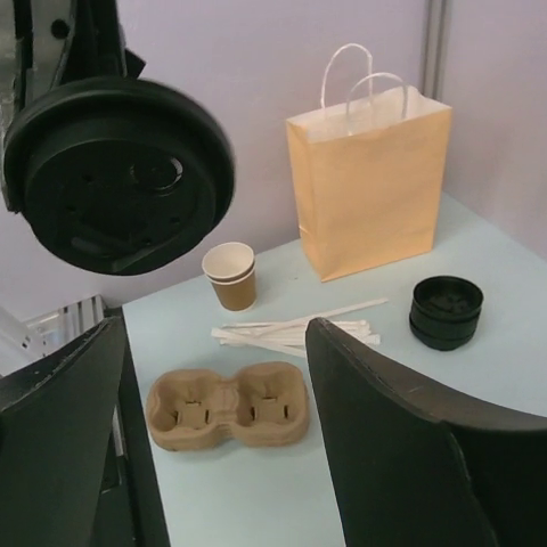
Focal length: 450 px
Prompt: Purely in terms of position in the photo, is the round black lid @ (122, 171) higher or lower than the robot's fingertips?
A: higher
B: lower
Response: A

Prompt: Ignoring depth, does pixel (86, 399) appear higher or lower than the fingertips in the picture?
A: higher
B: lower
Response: B

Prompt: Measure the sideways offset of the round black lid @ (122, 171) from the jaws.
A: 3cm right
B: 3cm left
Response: B

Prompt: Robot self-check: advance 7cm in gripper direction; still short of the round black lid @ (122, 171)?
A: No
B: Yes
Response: A

